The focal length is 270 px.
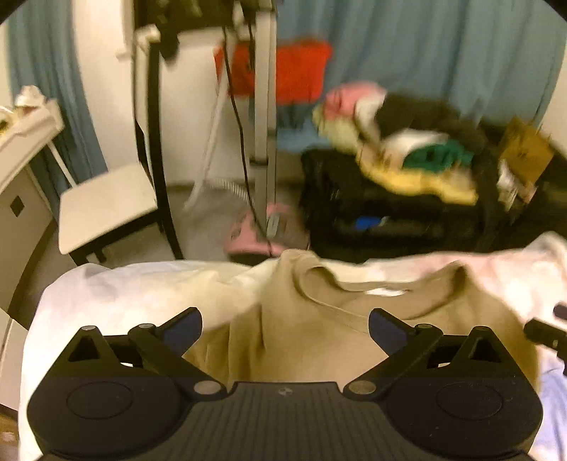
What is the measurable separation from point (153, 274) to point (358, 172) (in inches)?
25.37

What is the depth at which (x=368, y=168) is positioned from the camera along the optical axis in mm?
756

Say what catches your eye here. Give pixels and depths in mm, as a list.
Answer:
- tan shirt (319, 312): 243 mm
- white chair (106, 206): 665 mm
- white-sheeted bed (117, 287): 252 mm

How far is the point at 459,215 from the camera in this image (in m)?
0.74

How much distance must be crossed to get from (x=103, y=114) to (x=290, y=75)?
3.217 ft

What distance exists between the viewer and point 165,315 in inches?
8.81

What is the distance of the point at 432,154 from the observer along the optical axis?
72.6 centimetres

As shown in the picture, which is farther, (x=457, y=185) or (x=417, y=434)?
(x=457, y=185)

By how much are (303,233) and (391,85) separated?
2.528ft

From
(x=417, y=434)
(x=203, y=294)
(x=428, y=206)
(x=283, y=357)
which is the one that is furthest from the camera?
(x=428, y=206)

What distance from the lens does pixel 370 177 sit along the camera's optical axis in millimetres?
733

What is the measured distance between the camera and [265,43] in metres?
0.43

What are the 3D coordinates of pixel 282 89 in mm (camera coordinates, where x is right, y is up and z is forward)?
(-10, 456, 670)

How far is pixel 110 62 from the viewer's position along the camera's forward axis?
77.2 cm

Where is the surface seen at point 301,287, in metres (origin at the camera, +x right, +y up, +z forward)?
(0.014, -0.039, 0.250)

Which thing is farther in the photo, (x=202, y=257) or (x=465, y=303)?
(x=202, y=257)

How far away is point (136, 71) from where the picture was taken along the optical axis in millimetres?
627

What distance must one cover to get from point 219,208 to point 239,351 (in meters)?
1.06
